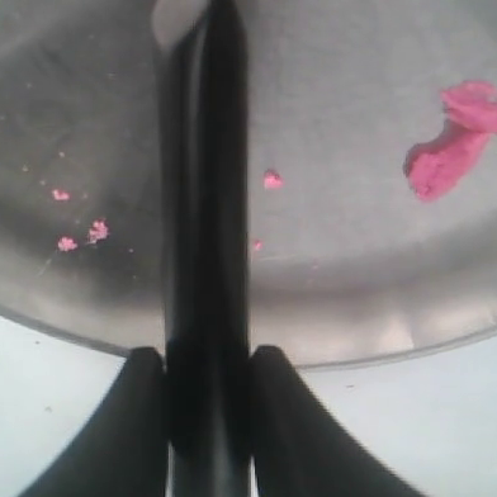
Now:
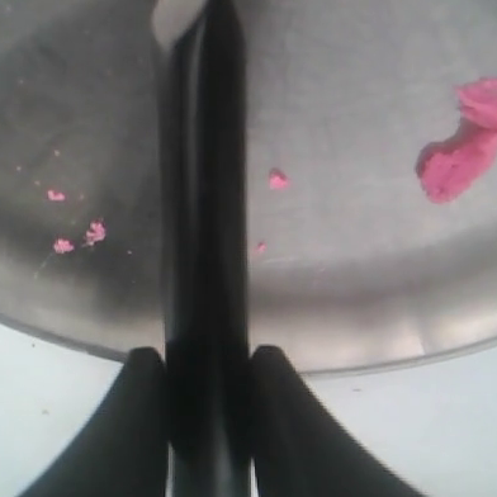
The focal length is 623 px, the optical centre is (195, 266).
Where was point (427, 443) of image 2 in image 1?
[420, 438]
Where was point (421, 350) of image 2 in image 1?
[411, 344]
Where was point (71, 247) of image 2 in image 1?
[75, 246]
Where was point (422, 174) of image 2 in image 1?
[410, 173]
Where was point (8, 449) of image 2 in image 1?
[11, 446]
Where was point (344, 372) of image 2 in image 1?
[337, 366]
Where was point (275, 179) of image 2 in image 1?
[270, 179]
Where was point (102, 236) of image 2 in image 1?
[104, 234]
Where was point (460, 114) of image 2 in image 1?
[445, 116]
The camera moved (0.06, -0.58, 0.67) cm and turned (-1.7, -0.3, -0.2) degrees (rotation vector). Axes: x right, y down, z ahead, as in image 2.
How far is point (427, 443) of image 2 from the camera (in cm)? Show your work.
In image 1: (420, 438)
Lens distortion: small
Corrected for the turn = (420, 438) rotated by (1.7, 0.3, 0.2) degrees = (421, 419)
Parallax in y = 419 - 443 = -24 px
Pixels from centre = 419 - 266 = 153 px
Depth = (focal length · move down - pixels from centre · move ahead) / parallax = (623 · (-0.58) - 153 · 0.67) / (-24) = (-361.34 - 102.51) / (-24) = -463.85 / (-24) = 19.3 cm
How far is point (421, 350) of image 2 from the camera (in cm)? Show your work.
In image 1: (411, 344)
Lens distortion: small
Corrected for the turn = (411, 344) rotated by (1.7, 0.3, 0.2) degrees = (414, 326)
Parallax in y = 326 - 350 = -24 px
Pixels from centre = 326 - 266 = 60 px
Depth = (focal length · move down - pixels from centre · move ahead) / parallax = (623 · (-0.58) - 60 · 0.67) / (-24) = (-361.34 - 40.2) / (-24) = -401.54 / (-24) = 16.7 cm
